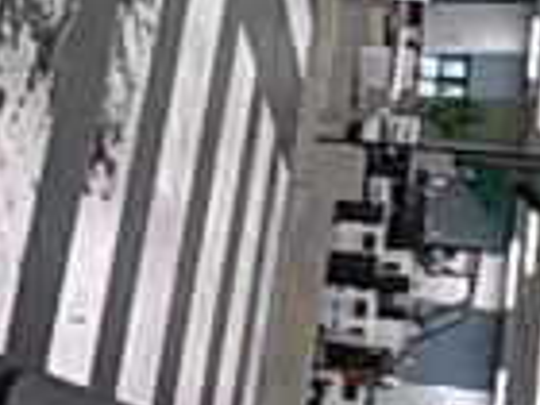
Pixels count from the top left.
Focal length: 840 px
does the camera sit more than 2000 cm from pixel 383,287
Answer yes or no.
no
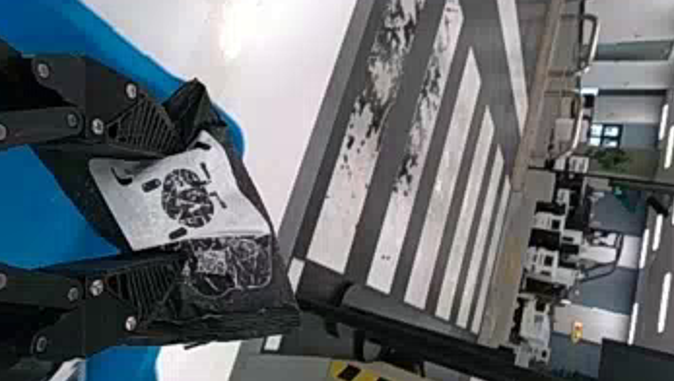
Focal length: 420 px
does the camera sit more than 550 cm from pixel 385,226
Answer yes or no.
no
